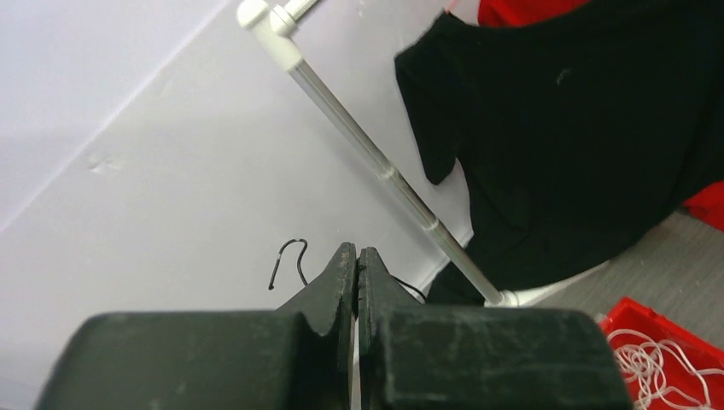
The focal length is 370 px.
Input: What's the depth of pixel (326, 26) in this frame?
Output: 51.2 cm
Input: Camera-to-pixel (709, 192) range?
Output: 51.2 cm
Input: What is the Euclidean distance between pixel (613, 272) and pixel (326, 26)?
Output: 55.3 cm
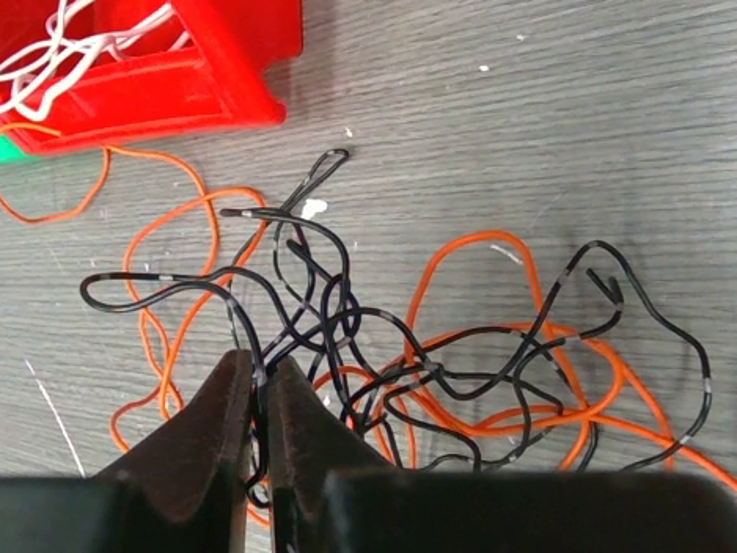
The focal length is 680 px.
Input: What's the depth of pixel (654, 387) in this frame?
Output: 17.6 cm
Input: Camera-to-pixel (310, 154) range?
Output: 22.1 cm
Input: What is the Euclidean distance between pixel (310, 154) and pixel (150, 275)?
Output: 8.7 cm
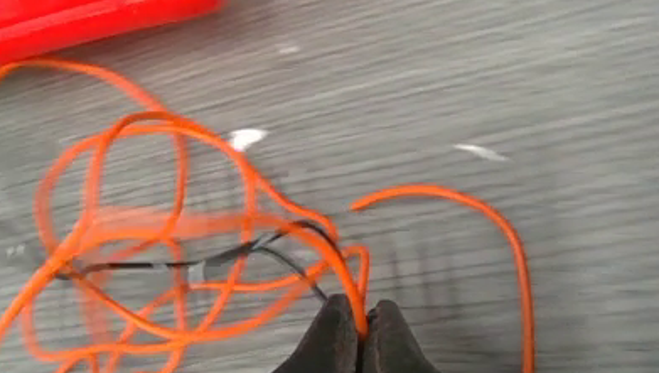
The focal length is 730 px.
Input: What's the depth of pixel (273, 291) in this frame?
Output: 18.2 cm
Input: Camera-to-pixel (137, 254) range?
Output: 20.3 cm
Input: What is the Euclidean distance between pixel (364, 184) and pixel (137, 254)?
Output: 6.9 cm
